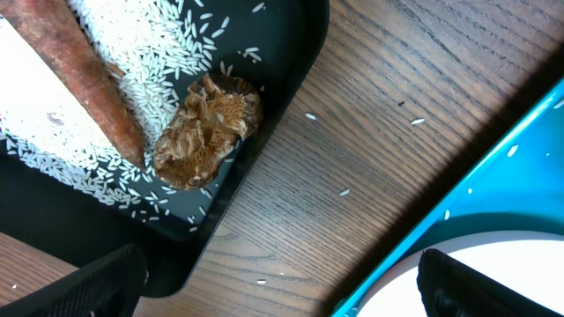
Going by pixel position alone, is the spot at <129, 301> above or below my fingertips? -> below
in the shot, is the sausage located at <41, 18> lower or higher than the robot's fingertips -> higher
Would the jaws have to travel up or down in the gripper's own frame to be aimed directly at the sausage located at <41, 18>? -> up
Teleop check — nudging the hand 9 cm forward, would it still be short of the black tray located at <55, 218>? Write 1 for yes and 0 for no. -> 0
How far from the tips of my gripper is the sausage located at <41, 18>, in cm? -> 14.5
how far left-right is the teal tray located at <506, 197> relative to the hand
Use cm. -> right 12.5
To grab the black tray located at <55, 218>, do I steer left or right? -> left
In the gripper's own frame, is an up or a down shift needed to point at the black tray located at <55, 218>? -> down
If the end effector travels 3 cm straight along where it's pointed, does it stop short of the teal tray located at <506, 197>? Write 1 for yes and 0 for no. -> 1
